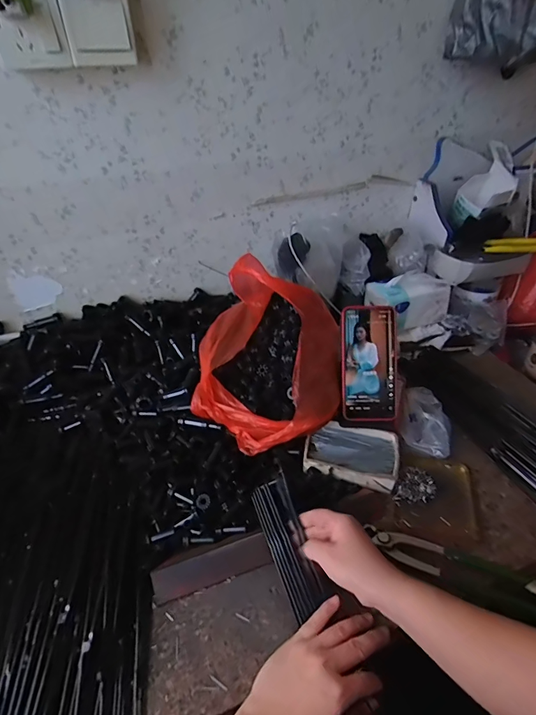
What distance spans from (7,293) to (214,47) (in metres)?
0.542

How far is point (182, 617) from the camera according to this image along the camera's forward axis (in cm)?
43.3

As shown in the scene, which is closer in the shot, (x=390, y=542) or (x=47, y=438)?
(x=390, y=542)

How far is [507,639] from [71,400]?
2.156 ft

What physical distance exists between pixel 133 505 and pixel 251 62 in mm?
701

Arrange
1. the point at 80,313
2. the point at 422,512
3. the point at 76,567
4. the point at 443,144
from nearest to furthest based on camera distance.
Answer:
1. the point at 76,567
2. the point at 422,512
3. the point at 80,313
4. the point at 443,144

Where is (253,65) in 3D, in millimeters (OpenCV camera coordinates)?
(-25, -480, 650)

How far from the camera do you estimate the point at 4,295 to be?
2.341 ft

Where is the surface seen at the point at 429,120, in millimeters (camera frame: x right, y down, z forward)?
(341, -500, 832)

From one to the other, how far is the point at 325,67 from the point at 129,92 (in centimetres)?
34.2

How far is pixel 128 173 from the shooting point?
67.3cm

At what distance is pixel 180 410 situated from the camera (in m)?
0.585

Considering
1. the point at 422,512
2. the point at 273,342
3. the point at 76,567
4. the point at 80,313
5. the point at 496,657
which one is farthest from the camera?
the point at 80,313

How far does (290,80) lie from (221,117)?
0.136m

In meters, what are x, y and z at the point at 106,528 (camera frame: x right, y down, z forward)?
(-0.195, 0.207, 0.477)

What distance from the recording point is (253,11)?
1.985 ft

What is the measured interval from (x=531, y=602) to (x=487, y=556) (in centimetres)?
5.8

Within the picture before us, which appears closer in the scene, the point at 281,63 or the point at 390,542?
the point at 390,542

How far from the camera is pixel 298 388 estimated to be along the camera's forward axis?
1.826 feet

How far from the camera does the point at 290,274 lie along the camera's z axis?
0.776 meters

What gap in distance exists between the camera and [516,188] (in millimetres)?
847

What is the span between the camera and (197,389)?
1.865 ft
